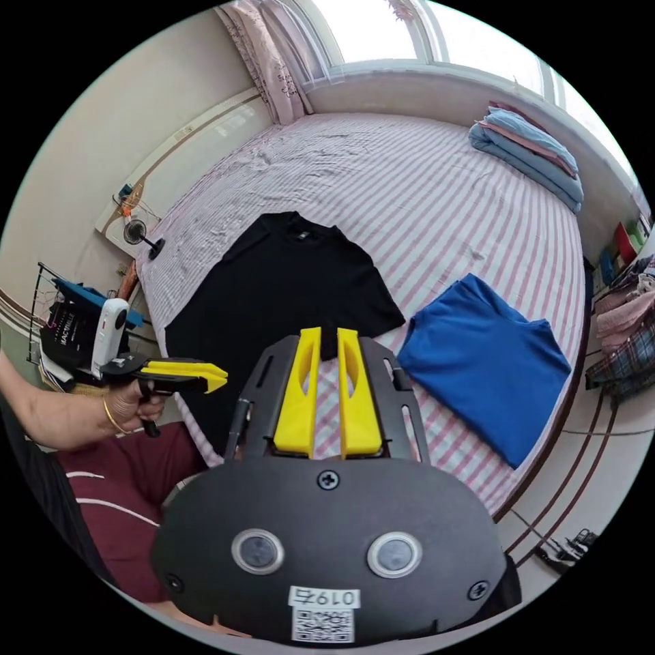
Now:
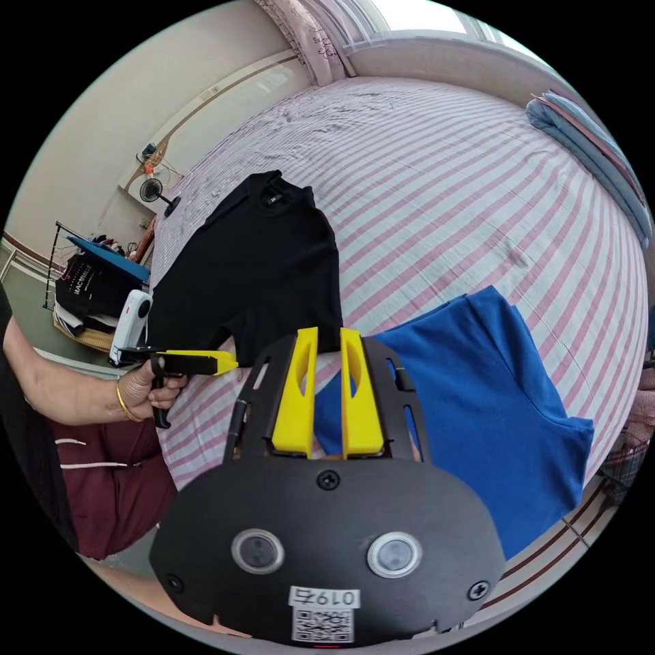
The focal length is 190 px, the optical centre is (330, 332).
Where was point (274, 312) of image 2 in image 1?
[345, 314]
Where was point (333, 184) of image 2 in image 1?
[351, 223]
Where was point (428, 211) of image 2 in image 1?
[423, 238]
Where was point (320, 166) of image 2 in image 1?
[333, 208]
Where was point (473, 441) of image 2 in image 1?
[490, 344]
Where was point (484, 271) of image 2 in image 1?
[462, 268]
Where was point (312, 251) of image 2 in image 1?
[360, 271]
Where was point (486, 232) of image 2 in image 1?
[457, 245]
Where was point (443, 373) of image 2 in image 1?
[462, 319]
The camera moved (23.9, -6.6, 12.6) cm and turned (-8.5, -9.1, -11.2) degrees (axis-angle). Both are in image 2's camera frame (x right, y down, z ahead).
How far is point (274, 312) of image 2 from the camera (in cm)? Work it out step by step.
In image 1: (345, 314)
Lens distortion: small
Without the rotation = (345, 314) rotated by (8.5, 9.1, 11.2) degrees = (383, 291)
Disparity in x = 383 − 274 = 109 px
Pixels from centre = 383 − 330 = 53 px
Depth = (focal length × move right − pixels from centre × move ahead) ÷ disparity = (190 × 23.9 − 53 × 12.6) ÷ 109 = (4541 − 667.8) ÷ 109 = 3873.2 ÷ 109 = 35.5 cm
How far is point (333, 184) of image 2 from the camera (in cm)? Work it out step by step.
In image 1: (351, 223)
Lens distortion: too large to triangulate
Depth by eye ≈ 39.6 cm
